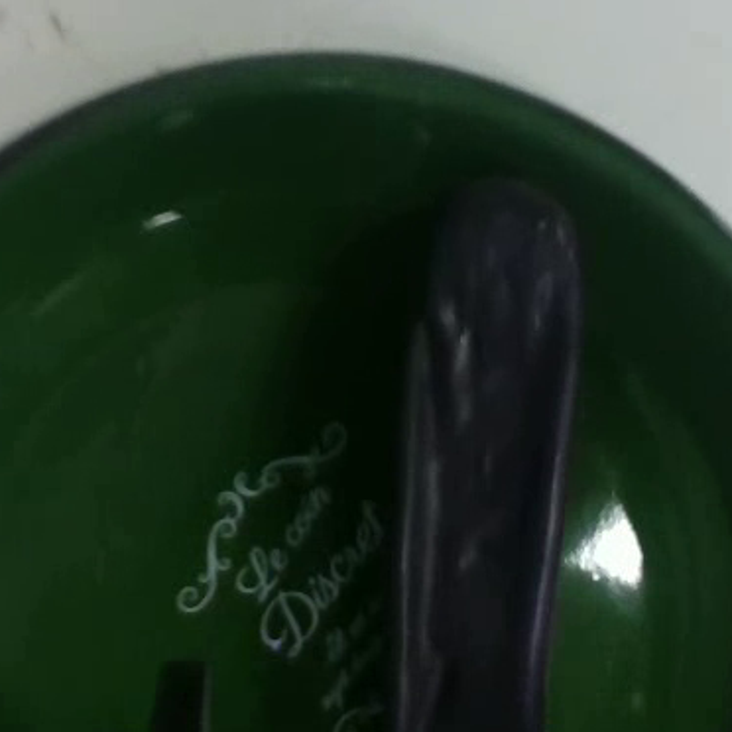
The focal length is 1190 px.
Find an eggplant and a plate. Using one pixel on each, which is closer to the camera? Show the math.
Eggplant: pixel (487, 534), depth ≈ 22.8 cm
Plate: pixel (46, 512), depth ≈ 25.5 cm
Compare the depths: 22.8 < 25.5
Answer: eggplant
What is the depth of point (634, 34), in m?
0.289
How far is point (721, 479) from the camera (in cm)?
25.9
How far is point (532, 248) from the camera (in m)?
0.235
